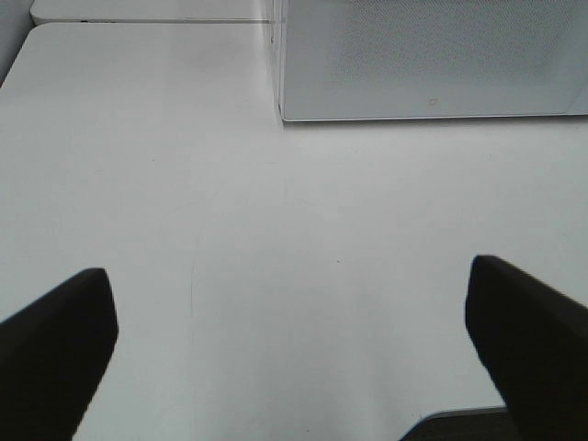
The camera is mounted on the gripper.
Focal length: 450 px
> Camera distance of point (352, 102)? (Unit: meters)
0.495 meters or so.
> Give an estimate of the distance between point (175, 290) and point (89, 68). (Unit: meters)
It's about 0.362 meters.
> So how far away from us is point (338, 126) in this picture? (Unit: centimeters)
The camera is 52.6 centimeters from point (338, 126).
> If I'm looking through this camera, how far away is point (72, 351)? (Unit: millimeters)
Around 99 millimeters.
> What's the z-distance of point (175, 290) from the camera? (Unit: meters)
Point (175, 290) sits about 0.378 meters away.
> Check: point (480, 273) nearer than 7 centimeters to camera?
nope
